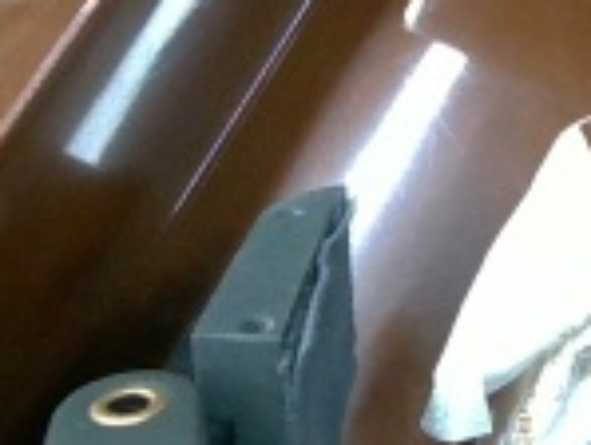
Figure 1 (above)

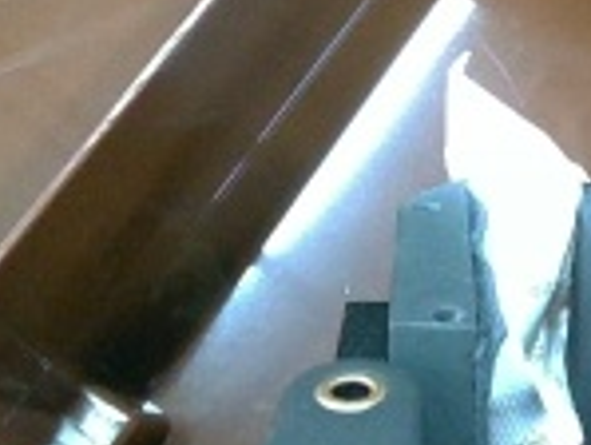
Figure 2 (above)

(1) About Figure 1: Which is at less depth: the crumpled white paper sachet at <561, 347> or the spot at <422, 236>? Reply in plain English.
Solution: Of the crumpled white paper sachet at <561, 347> and the spot at <422, 236>, the shallower in depth is the crumpled white paper sachet at <561, 347>.
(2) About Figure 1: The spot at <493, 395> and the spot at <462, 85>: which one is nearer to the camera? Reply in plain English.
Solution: Between the spot at <493, 395> and the spot at <462, 85>, the one more in the foreground is the spot at <493, 395>.
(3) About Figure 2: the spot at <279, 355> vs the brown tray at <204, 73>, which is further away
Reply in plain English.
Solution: Given the spot at <279, 355> and the brown tray at <204, 73>, the farther one from the lens is the spot at <279, 355>.
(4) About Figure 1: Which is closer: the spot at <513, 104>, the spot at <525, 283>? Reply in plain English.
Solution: Depth-wise, of the spot at <513, 104> and the spot at <525, 283>, the nearer is the spot at <525, 283>.
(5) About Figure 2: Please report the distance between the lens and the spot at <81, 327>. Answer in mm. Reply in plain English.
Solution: Relative to the camera, the spot at <81, 327> sits at a depth of 134 millimeters.
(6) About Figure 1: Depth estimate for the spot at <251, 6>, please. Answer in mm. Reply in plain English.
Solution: As far as I can tell, the spot at <251, 6> is 129 millimeters from the camera.
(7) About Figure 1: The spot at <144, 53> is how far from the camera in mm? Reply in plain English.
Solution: The picture puts the spot at <144, 53> at a depth of 112 millimeters.
